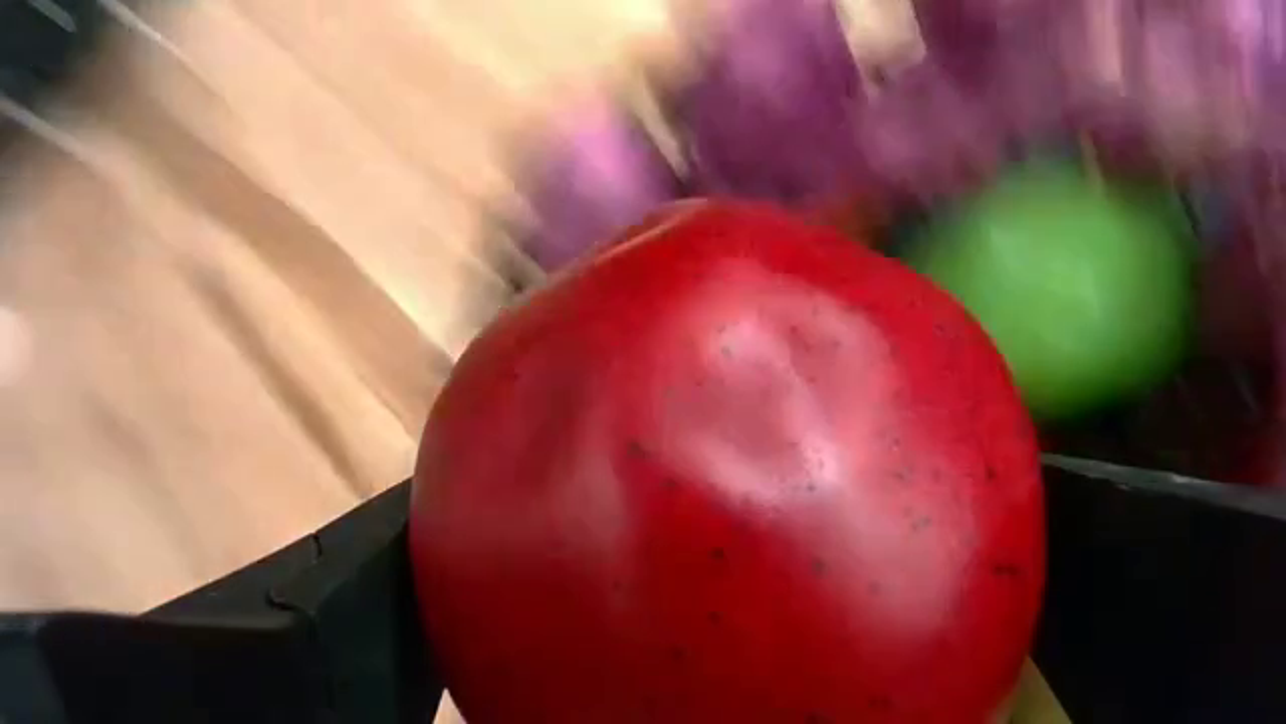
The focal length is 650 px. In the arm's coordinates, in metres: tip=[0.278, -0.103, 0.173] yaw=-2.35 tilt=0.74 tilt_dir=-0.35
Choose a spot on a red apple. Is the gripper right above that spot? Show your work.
Red apple: at (734, 463)
Going straight down, the gripper lands at: (719, 471)
Offset right in the image ≈ 0.014 m
Offset up in the image ≈ -0.006 m
Image right, in the arm's axes = (cos(yaw), sin(yaw)) = (cos(-2.35), sin(-2.35)) = (-0.703, -0.711)
Image up, in the arm's axes = (-sin(yaw), cos(yaw)) = (0.711, -0.703)
Move = offset right × image right + offset up × image up = 0.014 × (-0.703, -0.711) + (-0.006) × (0.711, -0.703) = (-0.014, -0.006) m
Target = tip + move = (0.278, -0.103) + (-0.014, -0.006) = (0.264, -0.109) m
Distance to move = √((-0.014)² + (-0.006)²) = 0.015 m
Lined up (within 0.02 m)? 0.015 < 0.02, so yes
